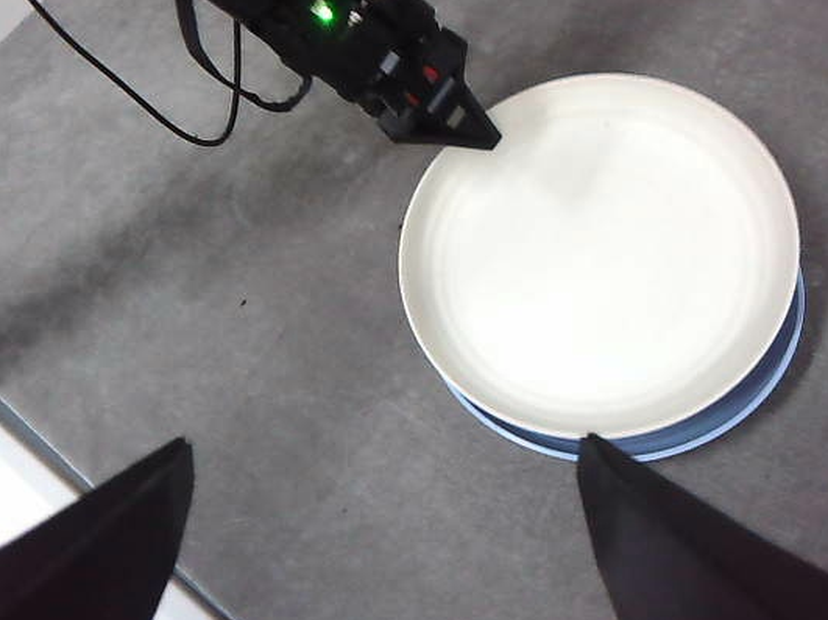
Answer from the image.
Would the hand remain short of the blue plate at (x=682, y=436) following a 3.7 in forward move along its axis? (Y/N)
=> Y.
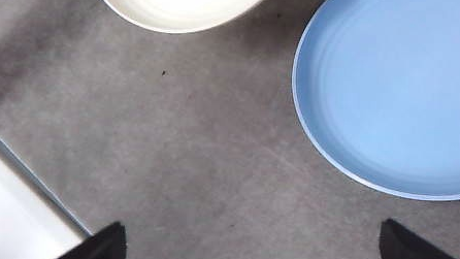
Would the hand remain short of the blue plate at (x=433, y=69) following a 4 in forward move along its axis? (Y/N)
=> Y.
